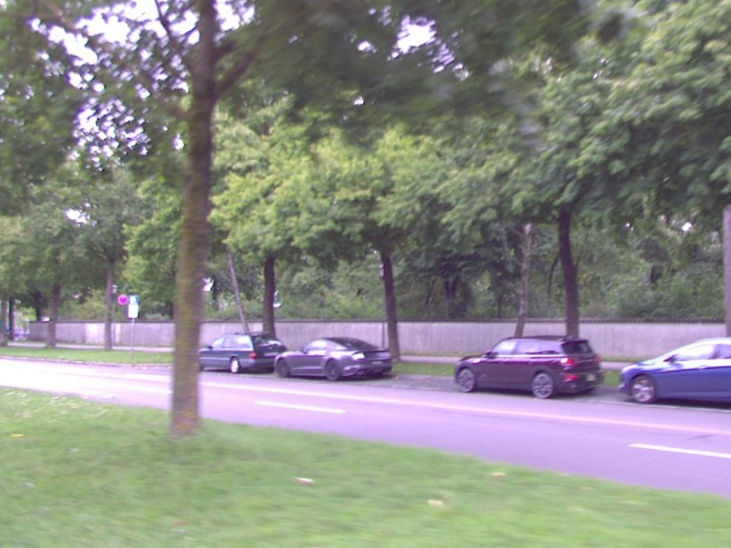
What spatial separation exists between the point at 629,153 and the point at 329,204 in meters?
10.4

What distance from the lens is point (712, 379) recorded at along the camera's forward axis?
15101 mm

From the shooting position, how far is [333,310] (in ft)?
169

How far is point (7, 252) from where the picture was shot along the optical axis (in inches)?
1933

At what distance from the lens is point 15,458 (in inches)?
364

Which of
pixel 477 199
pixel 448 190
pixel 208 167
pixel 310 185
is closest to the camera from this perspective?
pixel 208 167

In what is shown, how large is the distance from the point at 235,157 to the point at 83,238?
17172 mm

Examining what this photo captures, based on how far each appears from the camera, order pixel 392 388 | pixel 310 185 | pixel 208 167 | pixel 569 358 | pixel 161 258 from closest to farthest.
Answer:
pixel 208 167 < pixel 569 358 < pixel 392 388 < pixel 310 185 < pixel 161 258

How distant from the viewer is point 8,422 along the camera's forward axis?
1098 cm

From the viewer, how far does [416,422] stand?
521 inches

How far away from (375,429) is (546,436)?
2.66 m

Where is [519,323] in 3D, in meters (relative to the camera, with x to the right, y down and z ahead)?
(7.70, 2.34, 37.94)

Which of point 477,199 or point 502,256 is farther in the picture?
point 502,256

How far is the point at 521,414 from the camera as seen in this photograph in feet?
48.0

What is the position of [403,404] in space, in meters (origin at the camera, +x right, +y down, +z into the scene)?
(0.86, 2.79, 17.06)

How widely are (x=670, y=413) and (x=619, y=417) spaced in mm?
1582

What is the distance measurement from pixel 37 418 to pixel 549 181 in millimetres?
12808

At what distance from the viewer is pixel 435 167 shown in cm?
2222

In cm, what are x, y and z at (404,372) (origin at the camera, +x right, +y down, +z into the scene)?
(138, 329, 2687)

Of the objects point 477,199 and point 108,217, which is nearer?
point 477,199

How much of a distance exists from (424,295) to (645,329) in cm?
2033

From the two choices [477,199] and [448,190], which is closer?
[477,199]

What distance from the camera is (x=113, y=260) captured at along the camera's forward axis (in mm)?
47114
